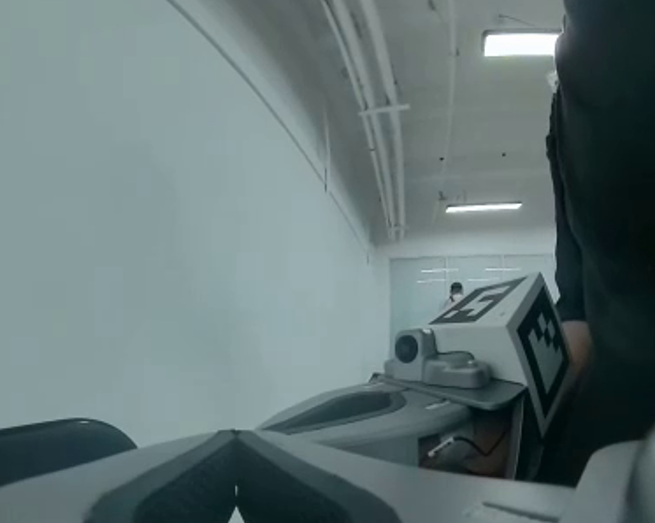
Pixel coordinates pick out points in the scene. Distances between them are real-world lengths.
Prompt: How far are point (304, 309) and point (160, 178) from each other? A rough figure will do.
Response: 101cm

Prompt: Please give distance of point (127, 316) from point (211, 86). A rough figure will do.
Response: 78cm

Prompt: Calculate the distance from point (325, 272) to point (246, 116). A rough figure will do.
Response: 110cm

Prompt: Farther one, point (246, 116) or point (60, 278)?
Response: point (246, 116)

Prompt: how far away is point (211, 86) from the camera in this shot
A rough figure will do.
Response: 76cm

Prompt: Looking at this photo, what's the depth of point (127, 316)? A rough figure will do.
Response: 42cm

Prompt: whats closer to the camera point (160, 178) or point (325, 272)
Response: point (160, 178)

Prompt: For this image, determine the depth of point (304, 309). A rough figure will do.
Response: 139cm

